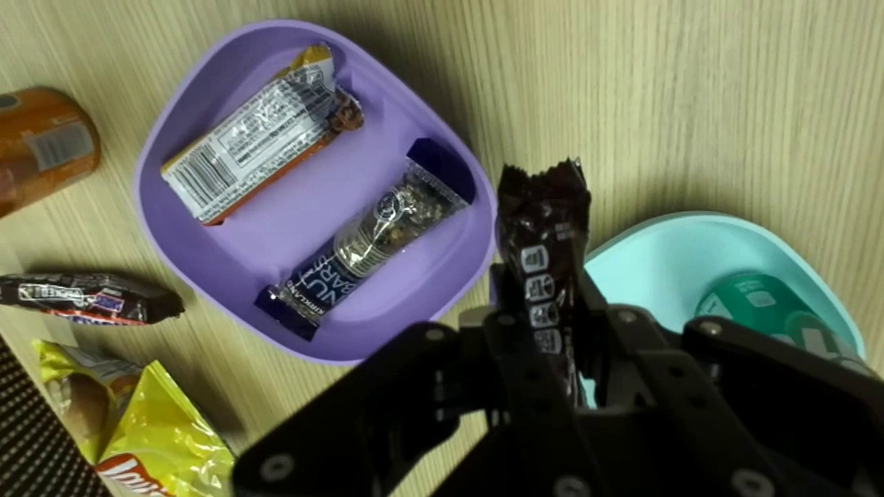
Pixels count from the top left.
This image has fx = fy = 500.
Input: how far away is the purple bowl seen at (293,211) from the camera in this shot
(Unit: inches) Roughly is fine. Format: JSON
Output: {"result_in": 12}
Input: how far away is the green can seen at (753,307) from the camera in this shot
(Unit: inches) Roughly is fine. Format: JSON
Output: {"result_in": 10}
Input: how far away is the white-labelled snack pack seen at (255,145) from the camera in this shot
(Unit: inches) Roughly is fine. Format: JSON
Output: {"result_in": 10}
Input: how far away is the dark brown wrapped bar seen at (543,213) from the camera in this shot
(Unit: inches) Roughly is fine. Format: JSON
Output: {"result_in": 6}
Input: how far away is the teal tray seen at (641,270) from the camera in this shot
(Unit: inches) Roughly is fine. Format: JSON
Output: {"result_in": 12}
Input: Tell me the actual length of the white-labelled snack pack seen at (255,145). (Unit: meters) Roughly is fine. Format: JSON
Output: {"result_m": 0.11}
